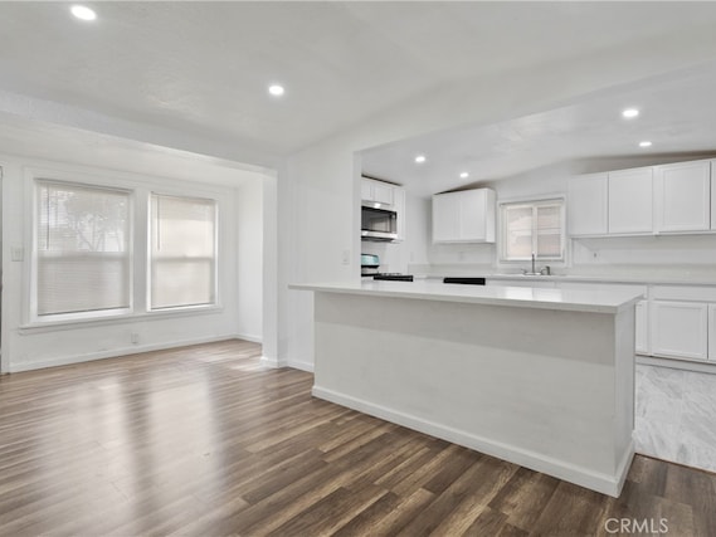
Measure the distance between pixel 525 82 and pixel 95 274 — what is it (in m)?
4.80

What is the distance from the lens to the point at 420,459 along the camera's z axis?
85.7 inches

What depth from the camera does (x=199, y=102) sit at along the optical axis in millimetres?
2999

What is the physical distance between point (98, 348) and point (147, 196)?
1.86m

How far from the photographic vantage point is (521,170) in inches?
210

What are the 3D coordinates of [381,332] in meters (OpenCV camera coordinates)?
(0.17, 0.45, 2.76)

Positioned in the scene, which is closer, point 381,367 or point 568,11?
point 568,11

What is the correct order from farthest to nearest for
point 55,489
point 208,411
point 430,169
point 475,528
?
point 430,169 > point 208,411 > point 55,489 > point 475,528

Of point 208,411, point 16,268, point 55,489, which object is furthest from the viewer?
point 16,268

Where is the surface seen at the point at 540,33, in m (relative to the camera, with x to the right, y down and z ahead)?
(1.04, -1.34, 2.23)

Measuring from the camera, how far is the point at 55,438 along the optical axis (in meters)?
2.51

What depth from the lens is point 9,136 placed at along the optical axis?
138 inches

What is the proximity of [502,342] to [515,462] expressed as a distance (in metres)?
0.64

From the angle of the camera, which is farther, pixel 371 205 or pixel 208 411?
pixel 371 205

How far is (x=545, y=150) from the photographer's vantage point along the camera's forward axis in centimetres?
449

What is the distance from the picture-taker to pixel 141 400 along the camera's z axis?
3.17 metres

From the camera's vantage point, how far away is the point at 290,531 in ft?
5.26

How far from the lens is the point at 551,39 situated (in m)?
2.26

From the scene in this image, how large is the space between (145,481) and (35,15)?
96.0 inches

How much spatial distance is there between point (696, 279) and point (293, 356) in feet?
13.8

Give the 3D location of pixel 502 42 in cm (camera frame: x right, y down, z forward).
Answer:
(88, -137, 237)

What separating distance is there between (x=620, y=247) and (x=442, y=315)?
11.7 ft

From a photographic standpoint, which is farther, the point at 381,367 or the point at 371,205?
the point at 371,205
